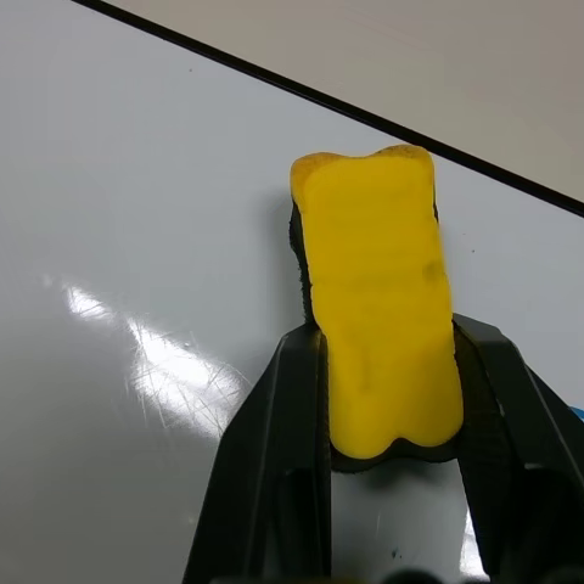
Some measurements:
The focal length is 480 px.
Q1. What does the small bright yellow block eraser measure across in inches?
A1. 1.1 inches

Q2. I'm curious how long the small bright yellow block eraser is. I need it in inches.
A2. 2.3 inches

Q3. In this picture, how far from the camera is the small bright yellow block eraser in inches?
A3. 3.7 inches

